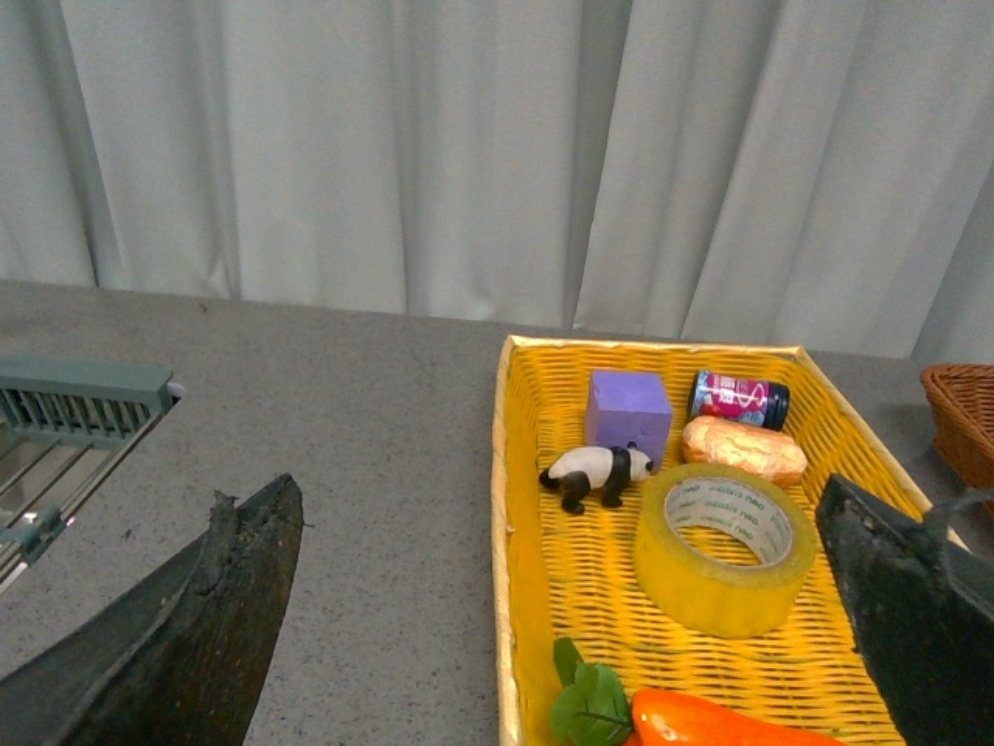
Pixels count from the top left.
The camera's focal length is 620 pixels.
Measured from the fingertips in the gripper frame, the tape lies 12.3 cm right, 23.1 cm down and 17.8 cm forward.
